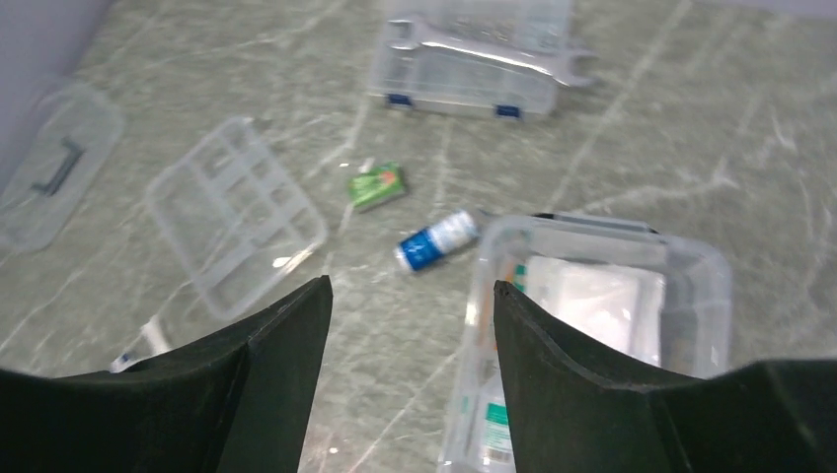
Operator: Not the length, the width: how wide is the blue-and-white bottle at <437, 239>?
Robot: 1.3 inches.
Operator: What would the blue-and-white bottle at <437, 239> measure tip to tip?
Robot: 3.3 inches.
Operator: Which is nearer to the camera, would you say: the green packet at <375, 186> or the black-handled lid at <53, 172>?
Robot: The green packet.
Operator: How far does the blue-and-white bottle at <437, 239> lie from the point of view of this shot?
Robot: 16.4 inches.
